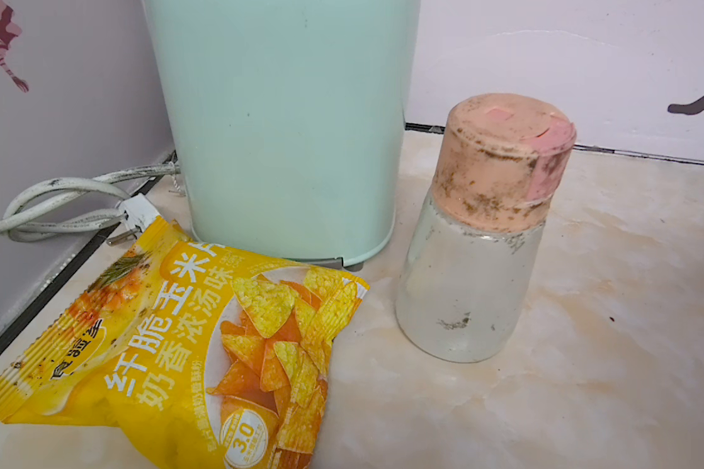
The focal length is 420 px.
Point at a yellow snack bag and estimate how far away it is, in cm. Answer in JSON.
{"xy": [185, 354], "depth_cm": 17.4}
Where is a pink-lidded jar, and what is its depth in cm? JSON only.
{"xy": [508, 140], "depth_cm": 15.3}
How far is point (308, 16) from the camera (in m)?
0.169
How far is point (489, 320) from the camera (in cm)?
20.2
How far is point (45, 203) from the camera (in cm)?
27.7
